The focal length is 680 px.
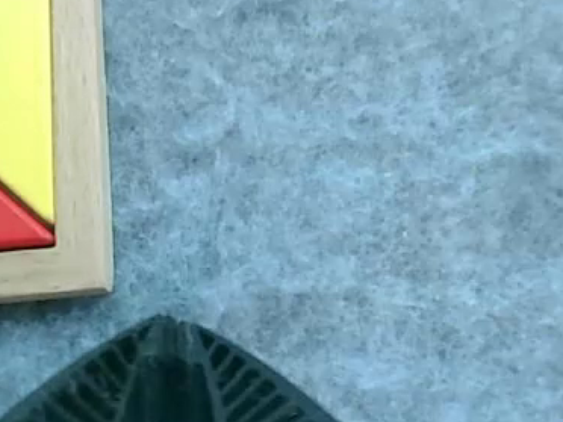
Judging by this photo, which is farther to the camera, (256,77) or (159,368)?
(256,77)

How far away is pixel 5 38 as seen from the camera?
14.3cm

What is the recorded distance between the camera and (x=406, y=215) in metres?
0.145

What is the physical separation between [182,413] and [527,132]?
92 mm

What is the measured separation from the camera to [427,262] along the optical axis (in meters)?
0.143

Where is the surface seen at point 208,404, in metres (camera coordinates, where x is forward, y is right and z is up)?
(0.105, -0.011, -0.030)

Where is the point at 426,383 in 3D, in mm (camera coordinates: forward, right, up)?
(138, 28, -34)

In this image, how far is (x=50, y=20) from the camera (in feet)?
0.475

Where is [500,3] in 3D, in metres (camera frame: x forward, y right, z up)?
(0.157, 0.048, 0.046)

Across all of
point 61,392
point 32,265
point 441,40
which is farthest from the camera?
point 441,40

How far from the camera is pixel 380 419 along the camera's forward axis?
136 mm

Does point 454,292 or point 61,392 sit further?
point 454,292

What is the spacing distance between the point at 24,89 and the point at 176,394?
2.84 inches

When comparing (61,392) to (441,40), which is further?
(441,40)

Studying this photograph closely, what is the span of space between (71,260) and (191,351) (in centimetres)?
3.6

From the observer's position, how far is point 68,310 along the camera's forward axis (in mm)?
139

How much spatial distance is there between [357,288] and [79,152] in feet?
0.210

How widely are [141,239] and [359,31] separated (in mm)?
67

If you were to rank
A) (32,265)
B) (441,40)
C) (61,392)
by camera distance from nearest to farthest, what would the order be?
(61,392) < (32,265) < (441,40)

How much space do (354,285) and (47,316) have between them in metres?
0.064

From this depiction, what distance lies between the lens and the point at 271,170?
0.147m

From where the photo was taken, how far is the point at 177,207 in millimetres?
145

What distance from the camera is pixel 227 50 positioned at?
0.153m
